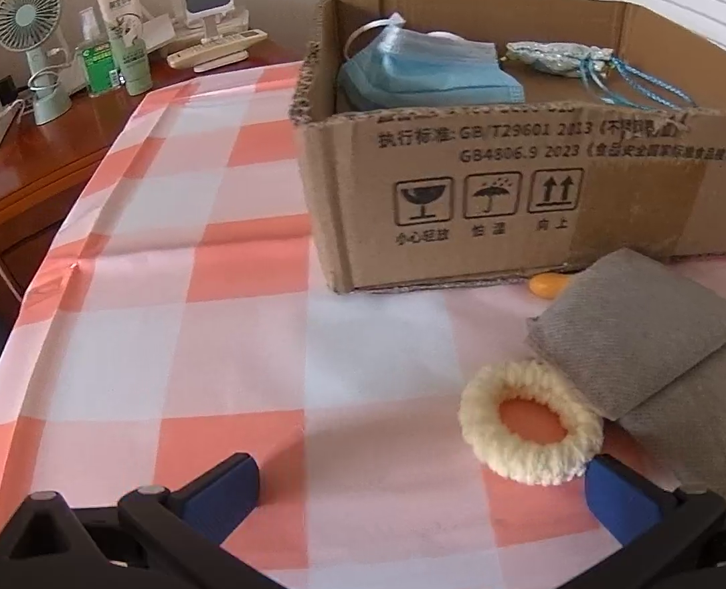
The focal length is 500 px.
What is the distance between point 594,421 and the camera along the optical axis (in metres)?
0.14

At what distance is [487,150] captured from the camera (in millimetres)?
156

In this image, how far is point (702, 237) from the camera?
189 mm

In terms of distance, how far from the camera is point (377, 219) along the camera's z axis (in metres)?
0.17

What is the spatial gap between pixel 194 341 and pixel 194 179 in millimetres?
127

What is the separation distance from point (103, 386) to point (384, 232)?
0.416 ft

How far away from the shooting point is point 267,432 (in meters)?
0.16

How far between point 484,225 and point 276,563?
13.6 centimetres

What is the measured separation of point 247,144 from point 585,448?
0.864 feet

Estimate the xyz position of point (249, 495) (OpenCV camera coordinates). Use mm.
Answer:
(-33, 56, 130)

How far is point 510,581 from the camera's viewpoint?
12.0 cm

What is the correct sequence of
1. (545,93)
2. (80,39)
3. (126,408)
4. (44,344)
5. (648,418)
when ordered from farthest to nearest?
(80,39)
(545,93)
(44,344)
(126,408)
(648,418)

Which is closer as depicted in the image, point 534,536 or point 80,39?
point 534,536

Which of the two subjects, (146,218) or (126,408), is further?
(146,218)

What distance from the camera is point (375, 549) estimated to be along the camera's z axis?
13.1 cm

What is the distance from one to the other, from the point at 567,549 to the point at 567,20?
14.64 inches

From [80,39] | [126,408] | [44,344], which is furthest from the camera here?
[80,39]

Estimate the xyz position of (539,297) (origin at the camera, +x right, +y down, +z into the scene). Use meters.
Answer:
(0.072, 0.000, 0.194)

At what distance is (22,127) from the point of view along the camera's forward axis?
1.905 ft

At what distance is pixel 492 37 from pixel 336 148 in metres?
0.26

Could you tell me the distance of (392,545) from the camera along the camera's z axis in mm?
132

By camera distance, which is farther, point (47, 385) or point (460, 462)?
point (47, 385)

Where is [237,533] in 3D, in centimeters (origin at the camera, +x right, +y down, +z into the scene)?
(-4.1, 7.2, 13.7)
